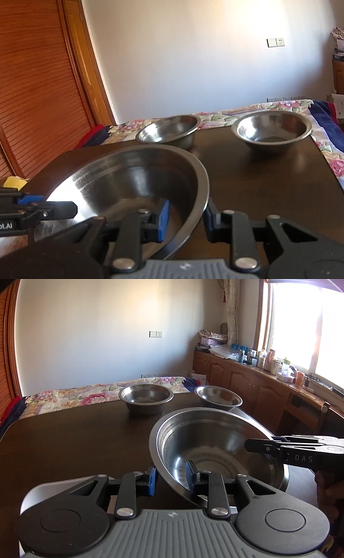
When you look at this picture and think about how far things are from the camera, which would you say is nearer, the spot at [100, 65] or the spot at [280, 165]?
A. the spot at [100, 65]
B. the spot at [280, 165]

B

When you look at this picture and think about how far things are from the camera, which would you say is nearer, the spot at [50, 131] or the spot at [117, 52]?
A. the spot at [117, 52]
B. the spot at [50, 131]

B

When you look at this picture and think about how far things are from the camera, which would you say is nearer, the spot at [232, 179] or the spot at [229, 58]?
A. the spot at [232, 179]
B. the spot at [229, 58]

A

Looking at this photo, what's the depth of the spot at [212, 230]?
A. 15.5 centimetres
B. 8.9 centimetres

B

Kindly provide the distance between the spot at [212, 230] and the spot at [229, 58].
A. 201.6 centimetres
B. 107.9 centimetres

A

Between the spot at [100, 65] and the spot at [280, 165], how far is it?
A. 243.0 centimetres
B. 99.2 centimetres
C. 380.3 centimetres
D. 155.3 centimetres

A

